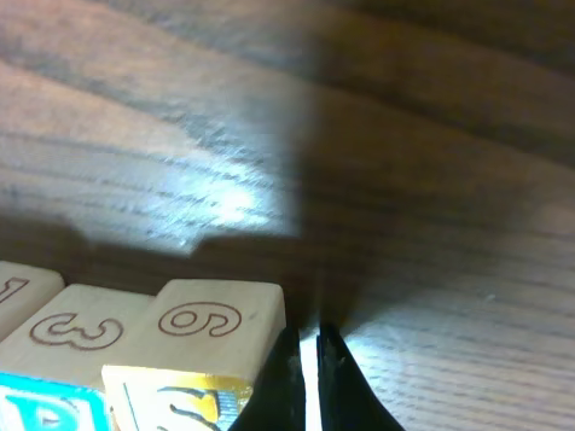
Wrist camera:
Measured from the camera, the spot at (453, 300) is 90 mm away.
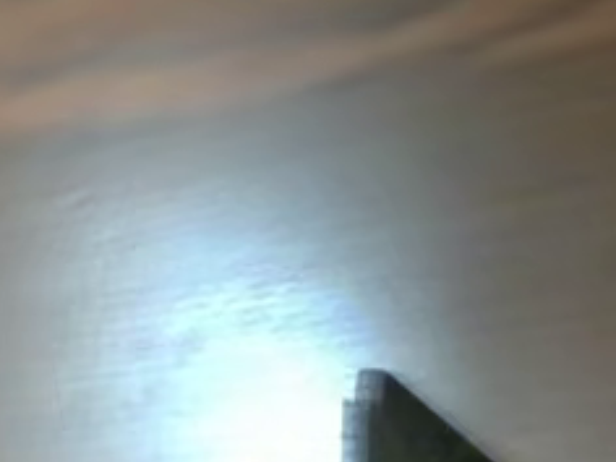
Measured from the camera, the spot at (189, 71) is 227 mm away.
